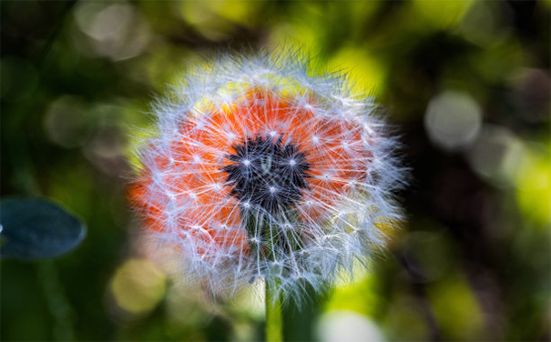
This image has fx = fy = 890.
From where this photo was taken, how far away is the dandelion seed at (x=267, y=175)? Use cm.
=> Around 15 cm.
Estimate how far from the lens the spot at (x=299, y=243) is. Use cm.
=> Approximately 15 cm.
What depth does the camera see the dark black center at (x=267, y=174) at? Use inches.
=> The camera is 6 in from the dark black center at (x=267, y=174).
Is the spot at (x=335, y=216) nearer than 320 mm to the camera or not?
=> yep
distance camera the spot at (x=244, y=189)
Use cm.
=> Depth: 15 cm.
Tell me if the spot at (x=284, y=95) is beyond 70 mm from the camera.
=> yep
